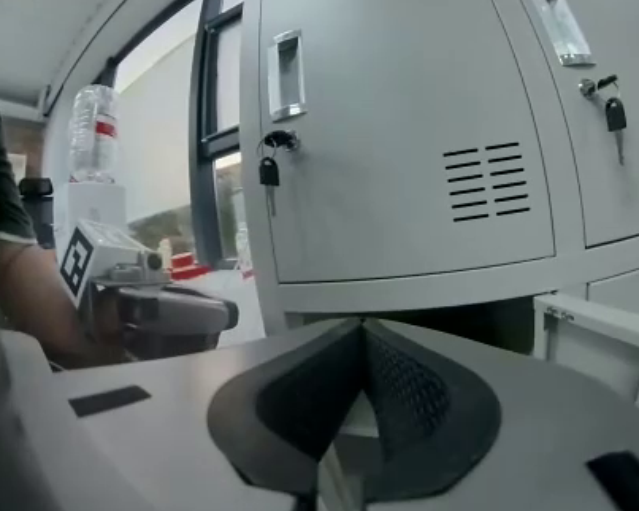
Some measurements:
Query: If I drew a straight line from the spot at pixel column 241, row 76 to the spot at pixel column 221, row 151, how long would it be in cm? Tell me briefly.
Result: Straight line: 106.6 cm.
Query: If I drew a straight line from the spot at pixel column 259, row 121 to the spot at pixel column 397, row 273, how long would it be in cm? Tell me briefly.
Result: Straight line: 20.8 cm.
Query: If I drew a straight line from the spot at pixel column 333, row 208 to the spot at pixel column 468, row 107, how long would it be in cm? Tell me briefly.
Result: Straight line: 14.7 cm.
